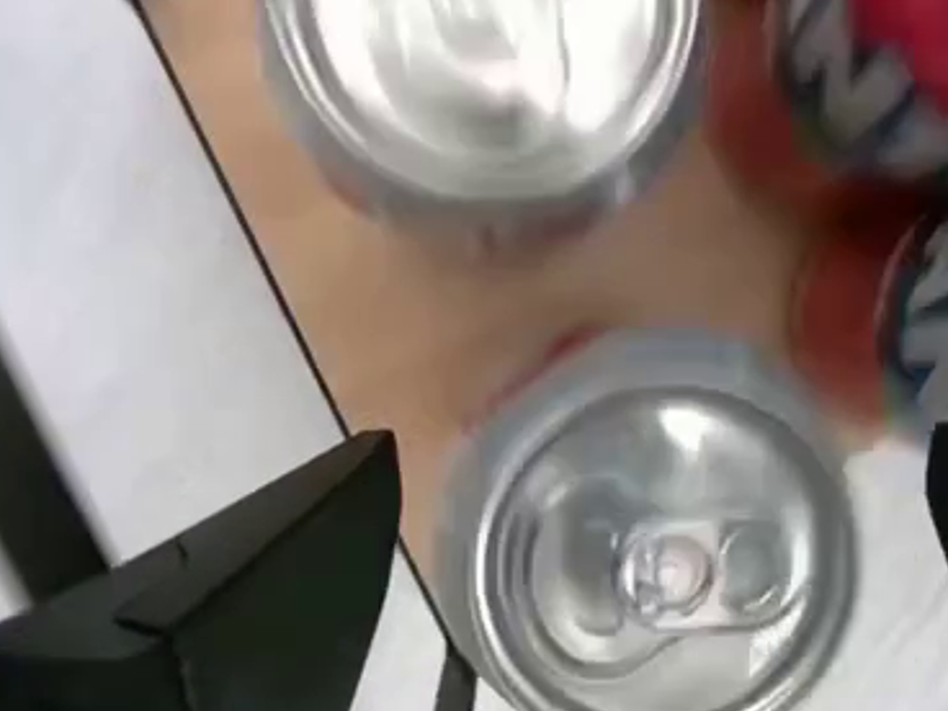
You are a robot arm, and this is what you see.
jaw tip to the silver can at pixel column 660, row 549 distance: 1.6cm
